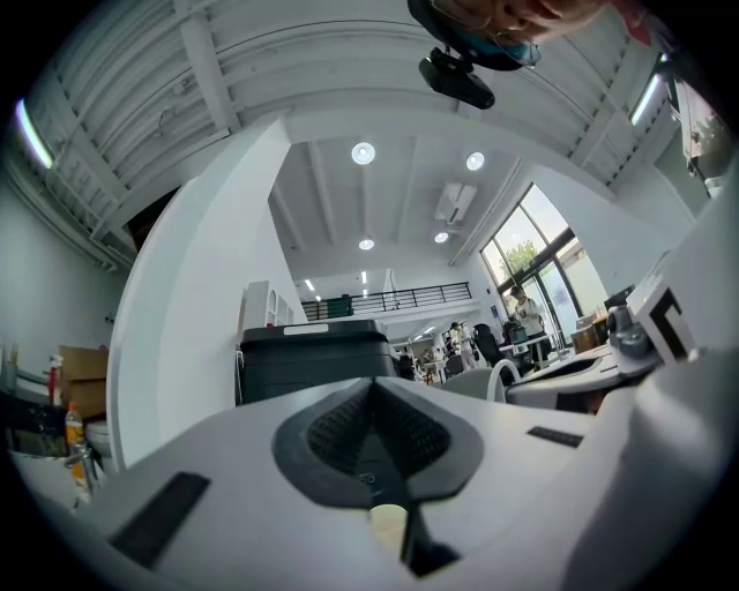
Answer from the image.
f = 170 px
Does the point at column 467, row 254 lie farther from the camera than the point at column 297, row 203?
yes
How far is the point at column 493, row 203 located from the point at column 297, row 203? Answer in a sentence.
The straight-line distance between the point at column 493, row 203 and the point at column 297, row 203 is 6.13 m.
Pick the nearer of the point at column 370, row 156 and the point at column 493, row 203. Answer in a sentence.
Between the point at column 493, row 203 and the point at column 370, row 156, the nearer to the camera turns out to be the point at column 370, row 156.
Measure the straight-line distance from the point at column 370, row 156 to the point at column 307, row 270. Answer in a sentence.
A straight line from the point at column 370, row 156 to the point at column 307, row 270 would be 4.32 m long.
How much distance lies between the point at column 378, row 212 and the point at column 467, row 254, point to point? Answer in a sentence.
Measured in 3D, the distance from the point at column 378, row 212 to the point at column 467, row 254 is 3.96 m.
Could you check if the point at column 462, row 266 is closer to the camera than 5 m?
no
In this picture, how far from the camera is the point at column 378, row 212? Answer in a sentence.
The depth of the point at column 378, row 212 is 5.56 m.
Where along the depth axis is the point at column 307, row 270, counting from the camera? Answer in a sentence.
From the viewpoint of this photo, the point at column 307, row 270 is 6.19 m away.
